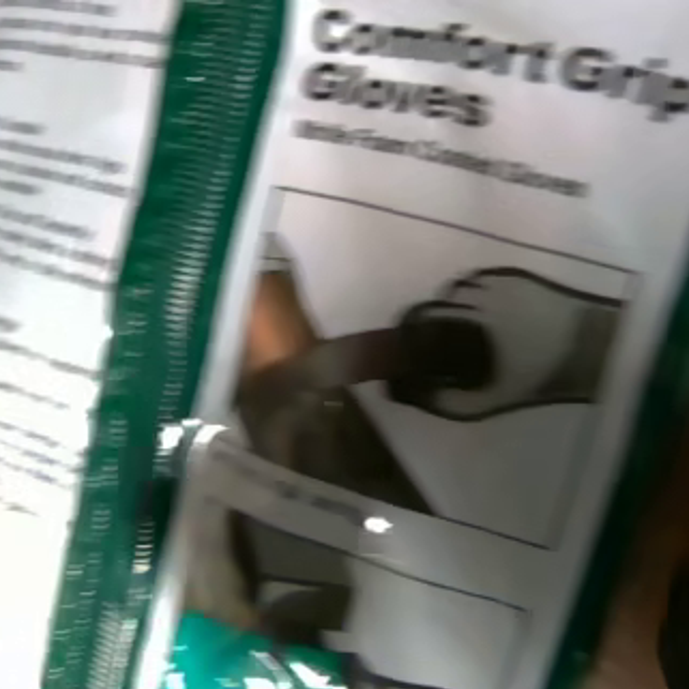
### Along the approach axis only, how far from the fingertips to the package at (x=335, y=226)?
0.030 metres

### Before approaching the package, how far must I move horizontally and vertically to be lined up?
0.003 metres to the right, 0.050 metres up

